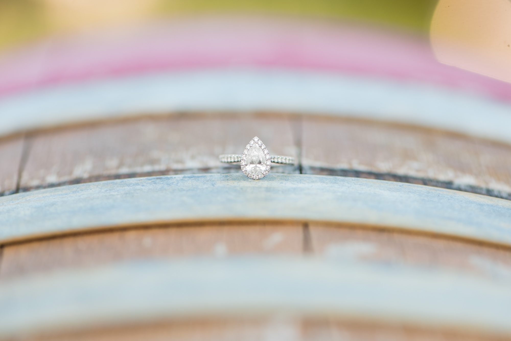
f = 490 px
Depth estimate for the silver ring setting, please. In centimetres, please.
12.7 cm
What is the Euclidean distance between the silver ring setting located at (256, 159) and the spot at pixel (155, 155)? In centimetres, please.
2.9 cm
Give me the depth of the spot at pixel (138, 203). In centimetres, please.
11.5 cm
